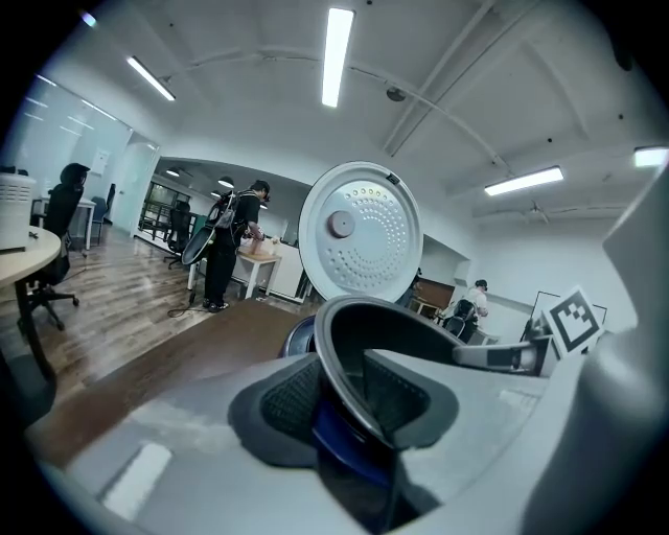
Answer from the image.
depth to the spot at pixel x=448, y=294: 359 cm
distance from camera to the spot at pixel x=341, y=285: 26 cm
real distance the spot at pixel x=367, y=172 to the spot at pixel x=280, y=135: 338 cm
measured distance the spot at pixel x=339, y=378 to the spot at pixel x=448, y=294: 452 cm
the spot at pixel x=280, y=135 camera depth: 230 cm
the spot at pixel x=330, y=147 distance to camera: 245 cm
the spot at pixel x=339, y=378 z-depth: 9 cm
